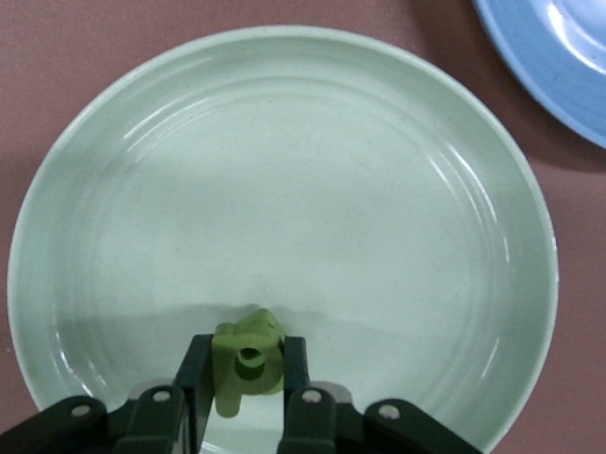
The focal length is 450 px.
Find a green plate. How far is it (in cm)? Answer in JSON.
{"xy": [307, 174], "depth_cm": 17.5}
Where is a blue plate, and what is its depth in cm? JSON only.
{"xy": [563, 14], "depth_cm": 16.6}
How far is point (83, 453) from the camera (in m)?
0.105
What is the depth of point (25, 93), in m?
0.170
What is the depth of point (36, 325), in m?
0.164
